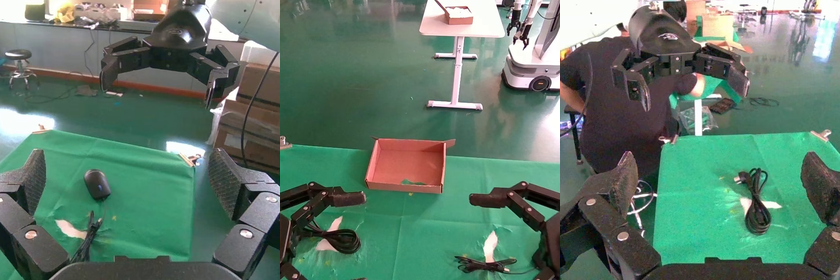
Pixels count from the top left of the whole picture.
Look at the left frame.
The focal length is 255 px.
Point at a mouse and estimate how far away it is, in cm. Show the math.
Position in the image: (96, 183)
Edge pixels: (91, 169), (102, 199)
Apparent size = sqrt((102 - 91)^2 + (199 - 169)^2) = 32 px
Physical size ≈ 9.6 cm
Depth = focal length * physical size / apparent size = 255 * 9.6 / 32 = 76.5 cm
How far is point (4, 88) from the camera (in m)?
3.496
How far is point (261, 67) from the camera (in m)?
1.716
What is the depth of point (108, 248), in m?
0.580
